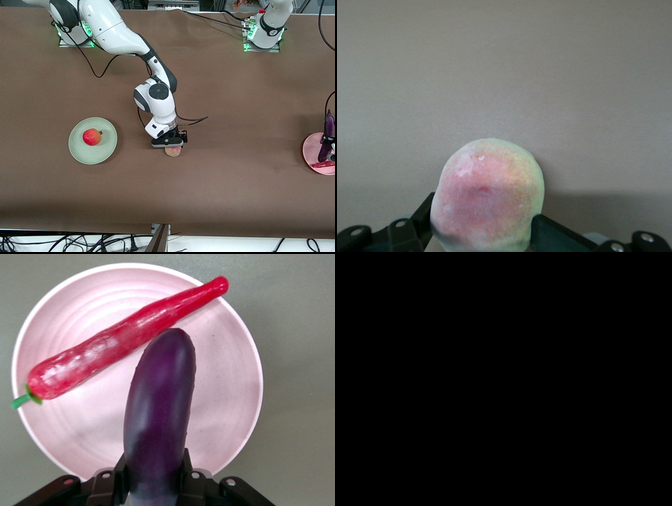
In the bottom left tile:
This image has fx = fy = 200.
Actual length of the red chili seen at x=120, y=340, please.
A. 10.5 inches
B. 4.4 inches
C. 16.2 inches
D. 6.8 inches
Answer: D
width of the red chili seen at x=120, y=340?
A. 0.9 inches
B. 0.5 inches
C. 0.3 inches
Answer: A
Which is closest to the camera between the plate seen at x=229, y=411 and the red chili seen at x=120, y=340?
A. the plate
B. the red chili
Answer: B
